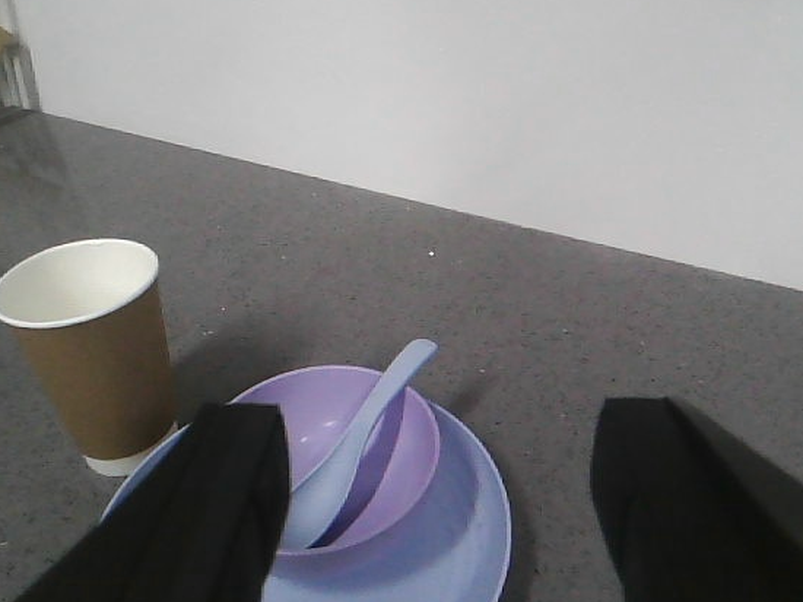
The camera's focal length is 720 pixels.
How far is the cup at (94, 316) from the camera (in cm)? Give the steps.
True span ≈ 13.8 cm
Endpoints: (52, 249), (168, 434)
Apparent span = √((168 - 52)² + (434 - 249)²) = 218 px
Distance = focal length · true span / apparent span = 720 · 13.8 / 218 = 45.6 cm
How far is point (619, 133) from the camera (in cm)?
63.1
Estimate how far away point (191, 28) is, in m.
0.81
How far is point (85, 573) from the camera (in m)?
0.07
